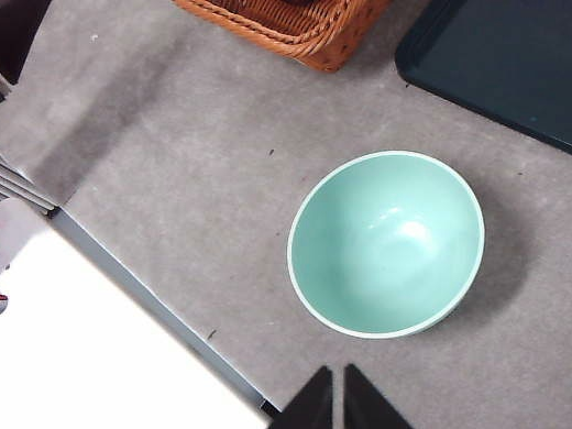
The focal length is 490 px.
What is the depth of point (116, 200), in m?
0.45
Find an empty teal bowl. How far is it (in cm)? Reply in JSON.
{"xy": [386, 243], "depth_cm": 34.4}
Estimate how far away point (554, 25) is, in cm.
36.3
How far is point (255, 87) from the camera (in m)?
0.45
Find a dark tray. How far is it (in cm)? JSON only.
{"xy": [569, 76], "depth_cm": 34.6}
